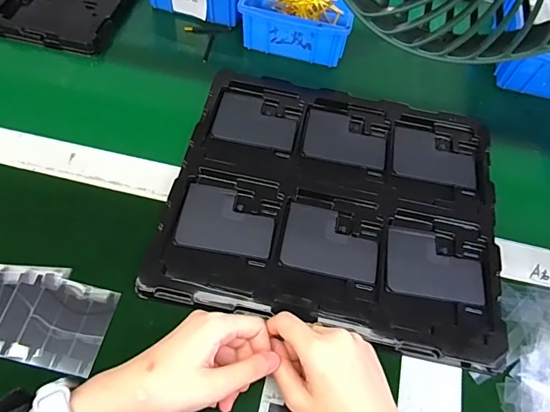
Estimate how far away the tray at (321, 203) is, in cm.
43.7
